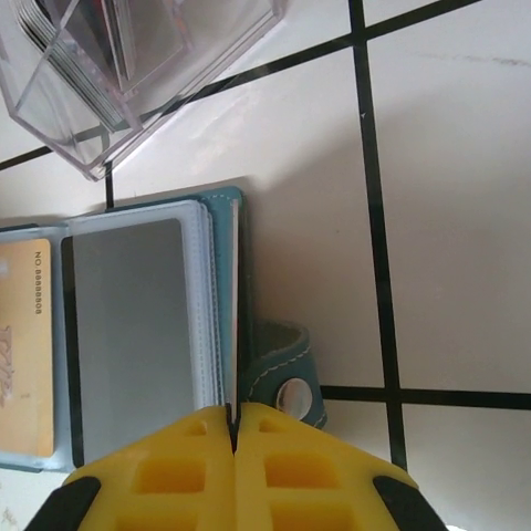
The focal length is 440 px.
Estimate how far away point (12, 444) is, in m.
0.175
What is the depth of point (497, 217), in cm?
10.5
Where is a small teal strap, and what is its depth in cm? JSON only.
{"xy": [281, 358], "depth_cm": 11.1}
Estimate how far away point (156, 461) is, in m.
0.070
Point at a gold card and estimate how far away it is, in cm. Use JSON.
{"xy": [2, 362], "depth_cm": 18.0}
